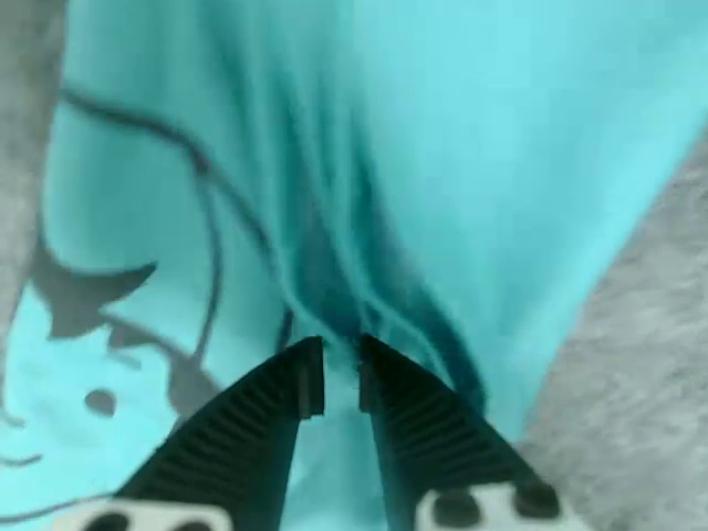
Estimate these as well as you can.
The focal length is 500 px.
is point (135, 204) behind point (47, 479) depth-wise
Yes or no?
No.
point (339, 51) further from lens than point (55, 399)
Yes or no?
No.
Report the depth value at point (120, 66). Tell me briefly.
Around 104 millimeters.
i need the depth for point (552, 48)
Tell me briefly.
105 millimeters or so.
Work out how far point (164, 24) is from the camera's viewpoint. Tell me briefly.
Around 101 millimeters.
